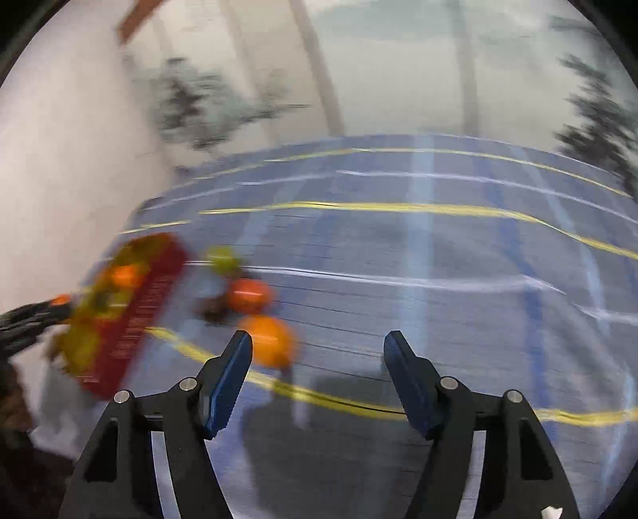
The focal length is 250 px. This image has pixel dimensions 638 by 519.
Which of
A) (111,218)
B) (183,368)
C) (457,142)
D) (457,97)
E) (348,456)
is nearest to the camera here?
(348,456)

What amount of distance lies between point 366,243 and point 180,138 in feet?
5.82

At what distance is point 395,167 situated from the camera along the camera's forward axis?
35.3cm

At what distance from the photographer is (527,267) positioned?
0.17 metres

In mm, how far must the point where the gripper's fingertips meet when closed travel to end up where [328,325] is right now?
62

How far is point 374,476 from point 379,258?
0.596 feet

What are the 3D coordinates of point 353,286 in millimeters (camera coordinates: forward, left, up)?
(212, -31, -13)

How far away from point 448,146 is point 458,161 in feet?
0.26

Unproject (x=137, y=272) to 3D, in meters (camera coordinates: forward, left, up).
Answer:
(0.326, 0.297, -0.001)

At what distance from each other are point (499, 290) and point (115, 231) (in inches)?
78.46

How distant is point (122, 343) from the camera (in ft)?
0.66

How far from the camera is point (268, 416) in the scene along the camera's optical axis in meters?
0.15

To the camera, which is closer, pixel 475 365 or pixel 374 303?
pixel 475 365

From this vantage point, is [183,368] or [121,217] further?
[121,217]

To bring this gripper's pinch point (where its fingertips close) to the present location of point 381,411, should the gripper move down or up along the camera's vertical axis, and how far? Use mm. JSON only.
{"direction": "down", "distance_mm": 53}

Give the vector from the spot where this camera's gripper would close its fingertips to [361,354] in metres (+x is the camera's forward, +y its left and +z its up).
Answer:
(0.037, -0.030, -0.023)

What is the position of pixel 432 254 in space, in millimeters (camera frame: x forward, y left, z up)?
(210, -107, 15)

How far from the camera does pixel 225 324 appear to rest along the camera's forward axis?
219 millimetres

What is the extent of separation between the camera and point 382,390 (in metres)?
0.14

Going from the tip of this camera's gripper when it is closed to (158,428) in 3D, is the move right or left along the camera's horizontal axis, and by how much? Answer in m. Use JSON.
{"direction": "left", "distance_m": 0.056}

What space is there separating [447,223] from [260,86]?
1166mm

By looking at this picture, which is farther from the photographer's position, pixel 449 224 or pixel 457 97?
pixel 457 97

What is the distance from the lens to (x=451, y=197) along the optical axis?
26.3 centimetres

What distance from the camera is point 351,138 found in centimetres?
50.8

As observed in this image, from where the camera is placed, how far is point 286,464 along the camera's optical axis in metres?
0.12

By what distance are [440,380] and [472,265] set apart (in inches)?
6.12

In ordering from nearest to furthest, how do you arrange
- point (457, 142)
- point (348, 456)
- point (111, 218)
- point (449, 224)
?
point (348, 456)
point (449, 224)
point (457, 142)
point (111, 218)
